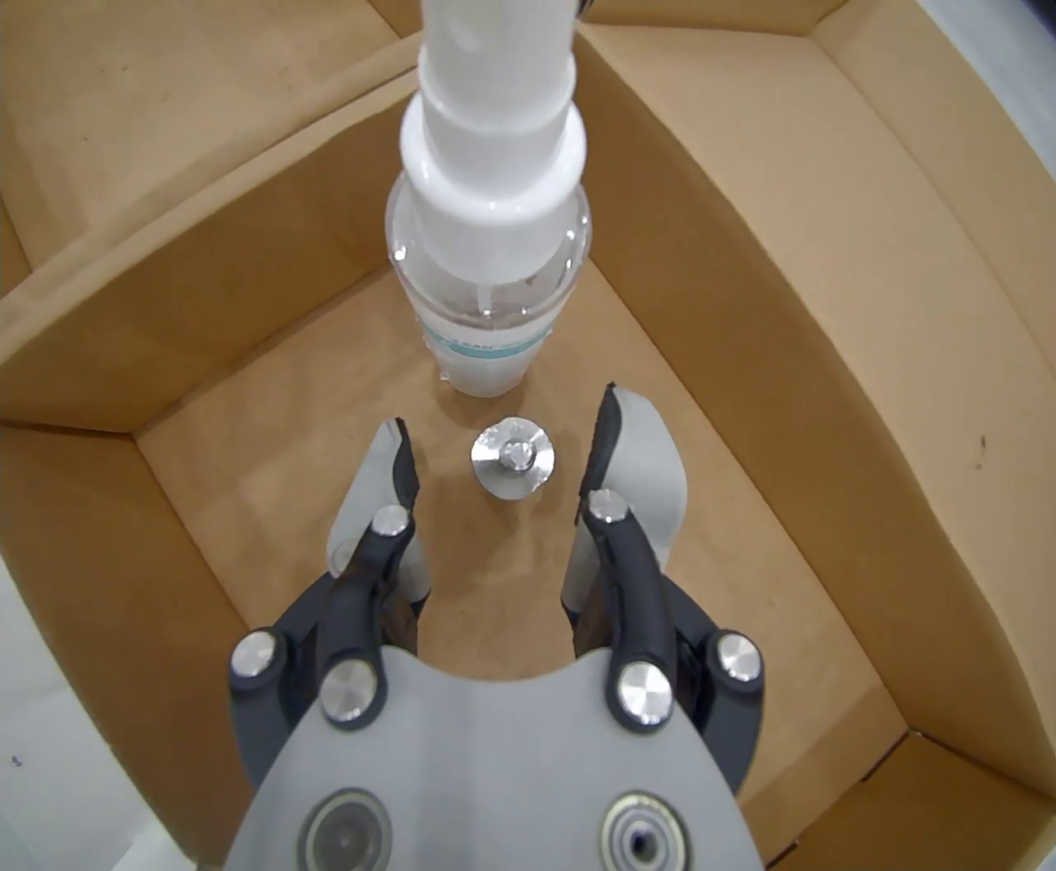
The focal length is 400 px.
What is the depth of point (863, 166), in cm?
15.6
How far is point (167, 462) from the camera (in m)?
0.156
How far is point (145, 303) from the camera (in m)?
0.113
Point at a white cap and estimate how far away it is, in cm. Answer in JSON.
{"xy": [492, 137], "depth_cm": 4.5}
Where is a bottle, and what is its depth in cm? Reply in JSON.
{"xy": [489, 213], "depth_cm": 5.4}
